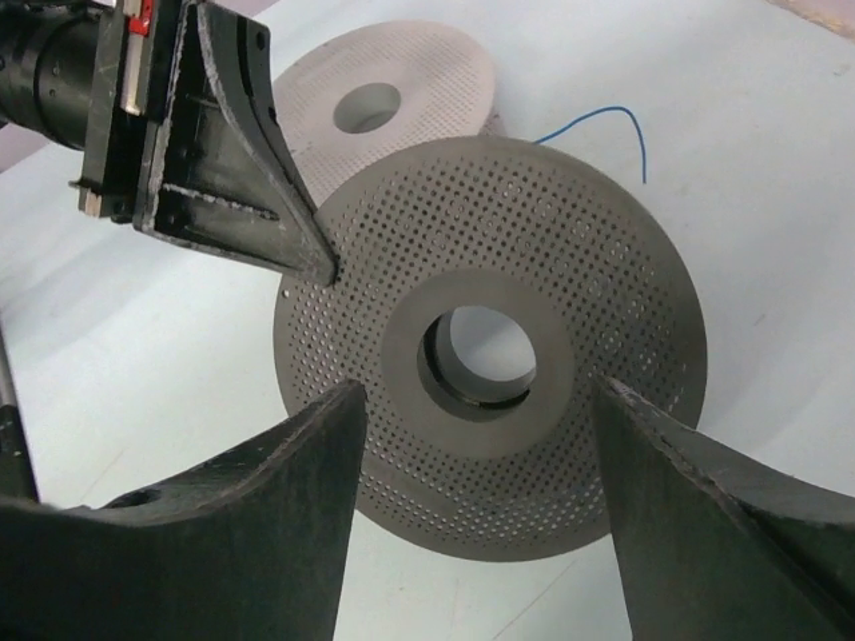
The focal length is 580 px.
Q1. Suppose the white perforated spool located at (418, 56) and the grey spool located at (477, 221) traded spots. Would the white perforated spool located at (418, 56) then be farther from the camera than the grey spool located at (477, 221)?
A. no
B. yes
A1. A

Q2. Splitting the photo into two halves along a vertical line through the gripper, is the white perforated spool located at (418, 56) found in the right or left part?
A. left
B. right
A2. A

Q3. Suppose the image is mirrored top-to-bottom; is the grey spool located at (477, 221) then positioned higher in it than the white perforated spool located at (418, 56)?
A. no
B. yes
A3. B

